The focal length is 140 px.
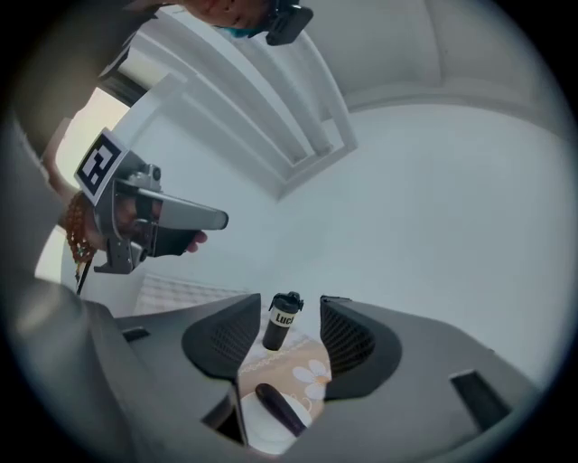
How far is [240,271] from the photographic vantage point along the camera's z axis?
2.833 feet

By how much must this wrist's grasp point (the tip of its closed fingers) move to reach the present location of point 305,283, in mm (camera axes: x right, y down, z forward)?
(94, 244, 605)

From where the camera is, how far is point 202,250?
67.2 cm

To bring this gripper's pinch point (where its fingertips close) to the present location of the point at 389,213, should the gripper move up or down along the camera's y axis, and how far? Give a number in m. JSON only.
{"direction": "up", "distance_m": 0.129}

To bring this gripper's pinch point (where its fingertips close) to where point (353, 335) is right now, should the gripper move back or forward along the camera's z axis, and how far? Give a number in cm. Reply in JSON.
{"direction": "back", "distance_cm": 4.4}

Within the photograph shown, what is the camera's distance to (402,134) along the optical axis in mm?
663

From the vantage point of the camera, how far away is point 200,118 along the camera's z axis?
0.54 metres

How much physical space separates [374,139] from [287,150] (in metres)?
0.68

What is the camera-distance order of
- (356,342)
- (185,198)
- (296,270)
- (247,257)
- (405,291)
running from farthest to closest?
1. (247,257)
2. (296,270)
3. (185,198)
4. (405,291)
5. (356,342)

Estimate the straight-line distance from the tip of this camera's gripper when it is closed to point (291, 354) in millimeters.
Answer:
493

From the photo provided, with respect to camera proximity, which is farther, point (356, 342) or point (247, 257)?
point (247, 257)

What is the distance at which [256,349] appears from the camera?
363 millimetres

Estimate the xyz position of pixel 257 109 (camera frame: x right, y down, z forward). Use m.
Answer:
(-0.219, -0.819, 0.748)

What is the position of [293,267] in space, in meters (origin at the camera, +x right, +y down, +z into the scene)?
(0.025, 0.227, 0.795)

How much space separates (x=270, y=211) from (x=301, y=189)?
0.29 metres

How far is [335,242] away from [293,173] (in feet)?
2.42

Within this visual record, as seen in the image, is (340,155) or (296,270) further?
(340,155)

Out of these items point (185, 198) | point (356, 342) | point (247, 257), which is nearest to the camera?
point (356, 342)

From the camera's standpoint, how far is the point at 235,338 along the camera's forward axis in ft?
0.24

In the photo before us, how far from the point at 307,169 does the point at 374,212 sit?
66.1 centimetres

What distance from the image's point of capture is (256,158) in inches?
34.41

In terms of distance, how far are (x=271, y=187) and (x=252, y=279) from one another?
70.0cm

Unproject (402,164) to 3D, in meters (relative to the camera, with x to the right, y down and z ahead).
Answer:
(0.656, -0.379, 0.617)

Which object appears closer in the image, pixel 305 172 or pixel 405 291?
pixel 405 291

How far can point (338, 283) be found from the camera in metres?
0.61

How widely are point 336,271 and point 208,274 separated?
70.4 centimetres

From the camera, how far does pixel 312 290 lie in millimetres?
668
